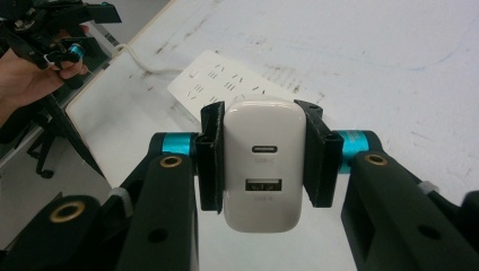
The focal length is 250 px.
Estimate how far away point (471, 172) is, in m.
0.17
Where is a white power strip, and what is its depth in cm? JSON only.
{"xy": [215, 80], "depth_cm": 31.5}
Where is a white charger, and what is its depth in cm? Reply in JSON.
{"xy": [264, 122], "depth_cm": 9.1}
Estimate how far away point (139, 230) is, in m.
0.05
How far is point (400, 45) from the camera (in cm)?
25.4
